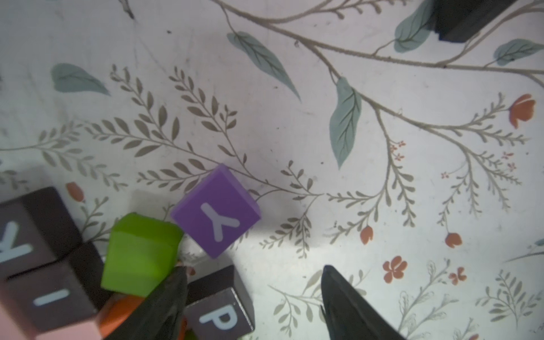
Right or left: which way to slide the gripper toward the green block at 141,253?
Left, as far as I can tell.
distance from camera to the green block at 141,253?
Estimated at 8.7 cm.
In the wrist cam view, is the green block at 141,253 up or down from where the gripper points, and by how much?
Offset is 1.6 cm up.
